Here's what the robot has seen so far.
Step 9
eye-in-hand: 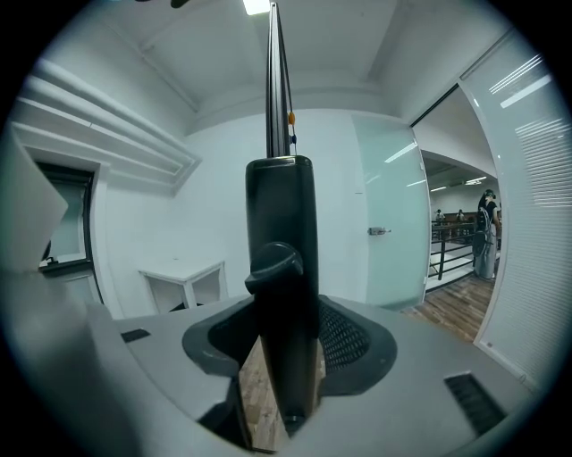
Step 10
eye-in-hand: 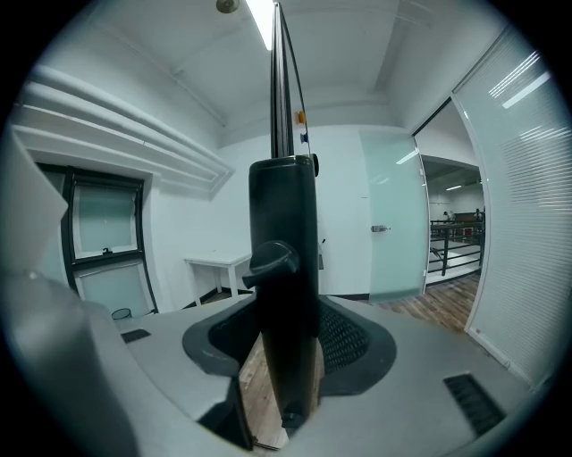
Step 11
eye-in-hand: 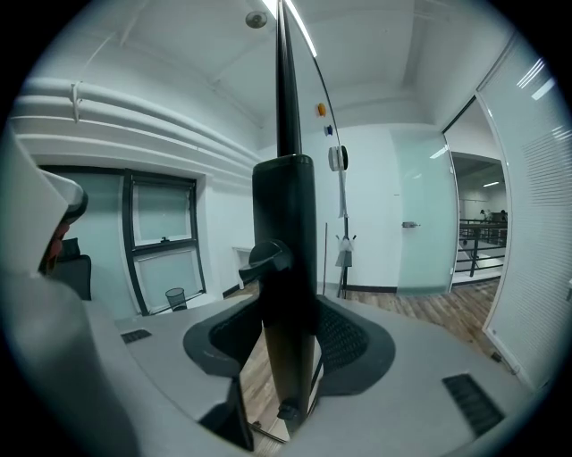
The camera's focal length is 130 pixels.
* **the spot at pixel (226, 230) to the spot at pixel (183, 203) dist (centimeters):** 76
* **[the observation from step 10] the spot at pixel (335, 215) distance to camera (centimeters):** 168
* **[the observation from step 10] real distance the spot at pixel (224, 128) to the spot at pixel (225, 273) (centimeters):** 274
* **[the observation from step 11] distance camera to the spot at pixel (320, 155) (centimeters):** 193
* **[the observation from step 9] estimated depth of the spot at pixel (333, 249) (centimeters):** 135
